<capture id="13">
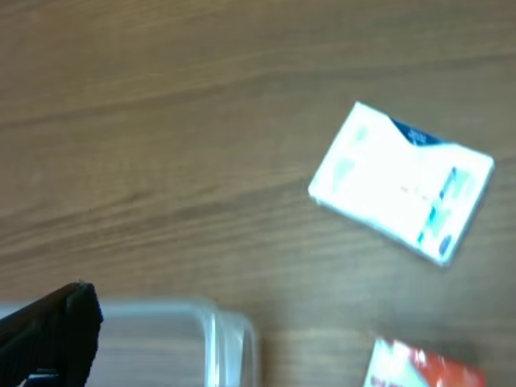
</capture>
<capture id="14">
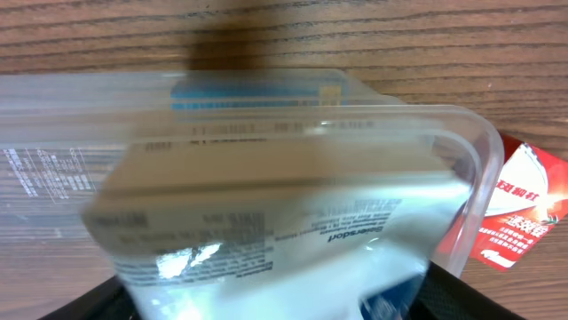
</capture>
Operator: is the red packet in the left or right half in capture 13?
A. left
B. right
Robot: B
